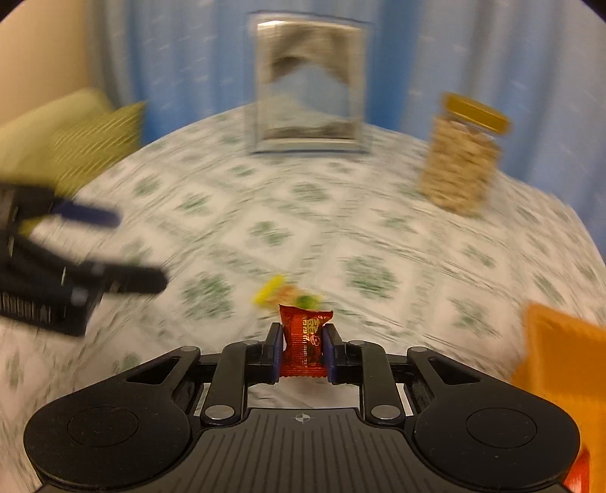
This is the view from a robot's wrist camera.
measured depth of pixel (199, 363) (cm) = 8.3
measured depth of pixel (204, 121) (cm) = 50.7
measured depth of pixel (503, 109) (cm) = 44.3
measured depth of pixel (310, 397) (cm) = 15.8
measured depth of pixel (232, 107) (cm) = 75.5
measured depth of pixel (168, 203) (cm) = 29.5
